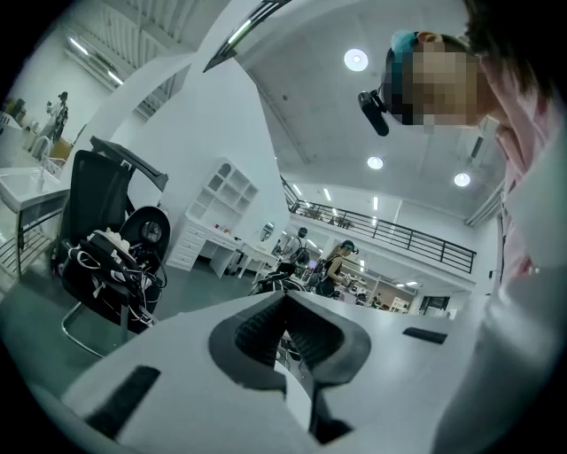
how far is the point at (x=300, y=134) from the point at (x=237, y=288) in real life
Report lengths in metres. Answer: 6.03 m.
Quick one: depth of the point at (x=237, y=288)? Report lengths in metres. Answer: 2.24 m.
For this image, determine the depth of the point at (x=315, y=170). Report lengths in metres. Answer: 6.05 m.
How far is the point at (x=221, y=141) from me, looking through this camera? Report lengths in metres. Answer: 1.99 m.
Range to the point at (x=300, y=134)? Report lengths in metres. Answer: 5.05 m.
